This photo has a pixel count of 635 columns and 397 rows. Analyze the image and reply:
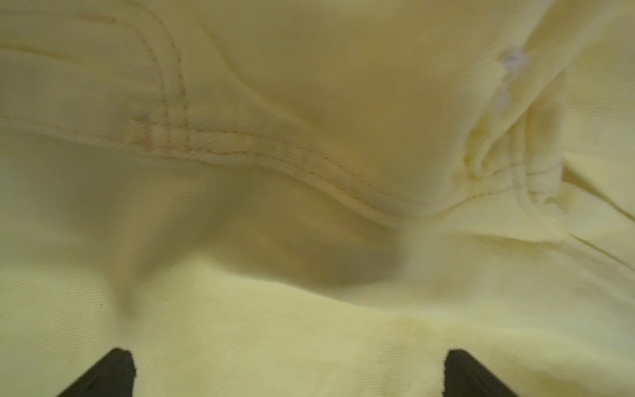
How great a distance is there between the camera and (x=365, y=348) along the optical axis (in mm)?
144

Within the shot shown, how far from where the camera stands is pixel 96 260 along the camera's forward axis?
12.3cm

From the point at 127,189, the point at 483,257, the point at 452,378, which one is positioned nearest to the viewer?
the point at 452,378

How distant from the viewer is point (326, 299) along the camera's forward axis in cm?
13.7

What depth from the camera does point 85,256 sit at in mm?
121

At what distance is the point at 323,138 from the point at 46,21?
0.103 m

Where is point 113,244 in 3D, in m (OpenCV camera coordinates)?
(-0.083, 0.017, 0.122)

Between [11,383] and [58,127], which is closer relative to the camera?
[58,127]

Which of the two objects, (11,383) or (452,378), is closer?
(452,378)

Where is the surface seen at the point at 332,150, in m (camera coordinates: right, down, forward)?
(0.005, -0.018, 0.124)

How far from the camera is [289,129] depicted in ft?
0.392

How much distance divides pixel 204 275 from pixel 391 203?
0.270 feet

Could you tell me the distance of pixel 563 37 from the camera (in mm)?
117

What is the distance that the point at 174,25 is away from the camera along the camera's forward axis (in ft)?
0.342

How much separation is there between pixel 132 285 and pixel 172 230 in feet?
0.097

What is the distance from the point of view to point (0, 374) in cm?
12.6

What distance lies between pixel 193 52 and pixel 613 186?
16.9 centimetres

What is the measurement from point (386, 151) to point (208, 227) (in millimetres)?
76

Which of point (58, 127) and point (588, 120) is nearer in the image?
point (58, 127)

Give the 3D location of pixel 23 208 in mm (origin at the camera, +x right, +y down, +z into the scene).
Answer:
(-113, 3, 112)

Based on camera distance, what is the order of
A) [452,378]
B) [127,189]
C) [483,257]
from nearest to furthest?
[452,378] → [127,189] → [483,257]

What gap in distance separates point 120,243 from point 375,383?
125mm

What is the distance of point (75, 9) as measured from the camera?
0.098 m
